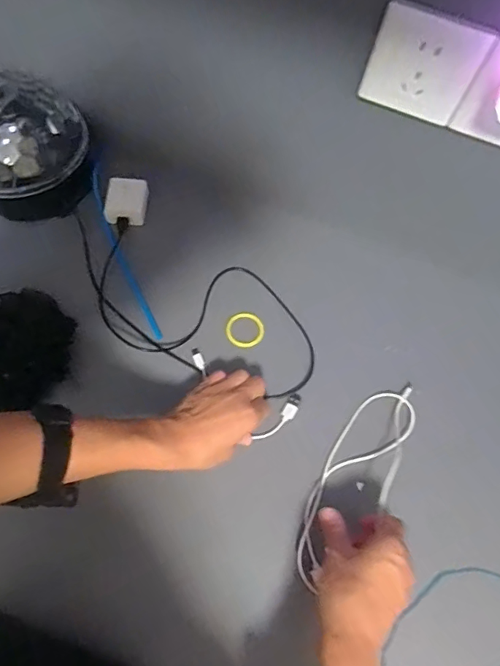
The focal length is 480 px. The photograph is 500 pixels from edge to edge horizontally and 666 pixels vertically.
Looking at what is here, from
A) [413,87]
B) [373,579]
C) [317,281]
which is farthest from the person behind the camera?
[317,281]

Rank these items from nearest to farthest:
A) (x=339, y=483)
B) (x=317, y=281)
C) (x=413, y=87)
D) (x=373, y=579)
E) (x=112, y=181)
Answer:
1. (x=373, y=579)
2. (x=413, y=87)
3. (x=339, y=483)
4. (x=112, y=181)
5. (x=317, y=281)

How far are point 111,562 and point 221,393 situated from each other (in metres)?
0.205

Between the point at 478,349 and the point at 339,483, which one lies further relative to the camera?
the point at 478,349

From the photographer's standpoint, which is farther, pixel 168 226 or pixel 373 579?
pixel 168 226

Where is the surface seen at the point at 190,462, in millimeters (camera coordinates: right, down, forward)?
(-52, 113, 422)

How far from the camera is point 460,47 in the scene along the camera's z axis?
374mm

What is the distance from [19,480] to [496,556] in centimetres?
55.1

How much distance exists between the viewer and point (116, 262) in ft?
1.905

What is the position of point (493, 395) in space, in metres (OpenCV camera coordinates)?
(0.322, 0.083, 0.643)

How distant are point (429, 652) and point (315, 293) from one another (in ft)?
1.368

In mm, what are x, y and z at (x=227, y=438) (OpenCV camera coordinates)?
(-21, 96, 444)

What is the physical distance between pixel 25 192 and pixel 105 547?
1.331ft

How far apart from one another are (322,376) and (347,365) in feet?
0.128

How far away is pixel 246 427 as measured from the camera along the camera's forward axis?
17.88 inches

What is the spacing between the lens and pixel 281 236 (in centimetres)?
62.4

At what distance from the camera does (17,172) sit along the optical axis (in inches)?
21.16

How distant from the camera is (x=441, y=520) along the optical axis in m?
0.629

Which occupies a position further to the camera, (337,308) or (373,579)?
(337,308)

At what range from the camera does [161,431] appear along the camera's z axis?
0.410 metres

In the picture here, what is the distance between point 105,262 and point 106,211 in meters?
0.068

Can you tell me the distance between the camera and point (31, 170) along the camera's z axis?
544 millimetres

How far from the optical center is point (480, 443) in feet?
2.103
